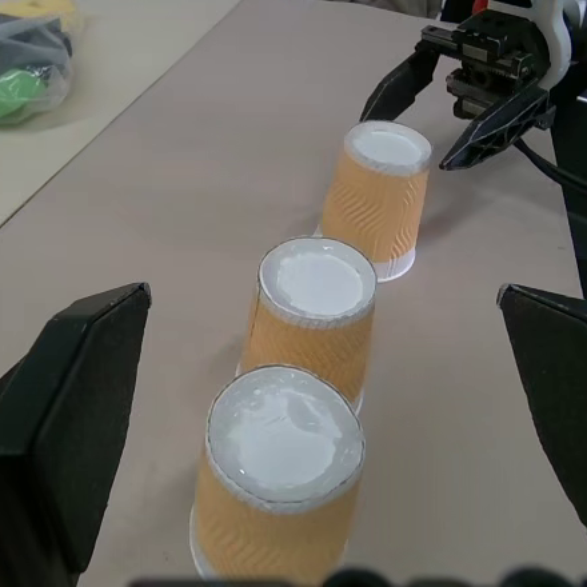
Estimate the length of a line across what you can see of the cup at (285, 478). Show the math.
Real size ≈ 4.9 cm
Edges: (201, 464), (356, 491)
Apparent size = √((356 - 201)² + (491 - 464)²) = 157 px
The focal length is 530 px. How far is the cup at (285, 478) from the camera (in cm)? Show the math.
Distance = focal length × real size / apparent size = 530 × 4.9 / 157 = 16.5 cm
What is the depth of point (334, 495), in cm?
15.5
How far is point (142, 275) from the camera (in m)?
0.323
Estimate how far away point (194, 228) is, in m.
0.359
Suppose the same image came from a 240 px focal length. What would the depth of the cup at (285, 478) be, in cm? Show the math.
Distance = focal length × real size / apparent size = 240 × 4.9 / 157 = 7.5 cm
